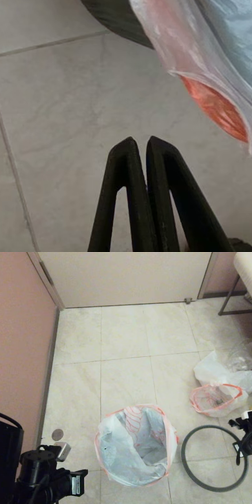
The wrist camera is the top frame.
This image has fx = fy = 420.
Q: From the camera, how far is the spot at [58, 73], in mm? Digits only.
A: 408
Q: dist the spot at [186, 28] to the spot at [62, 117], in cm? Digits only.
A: 28.3
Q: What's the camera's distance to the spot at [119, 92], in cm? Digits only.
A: 43.8
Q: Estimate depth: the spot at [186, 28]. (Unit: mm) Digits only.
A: 151
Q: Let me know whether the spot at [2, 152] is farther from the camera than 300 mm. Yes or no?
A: Yes.
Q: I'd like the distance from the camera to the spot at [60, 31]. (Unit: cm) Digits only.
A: 39.9
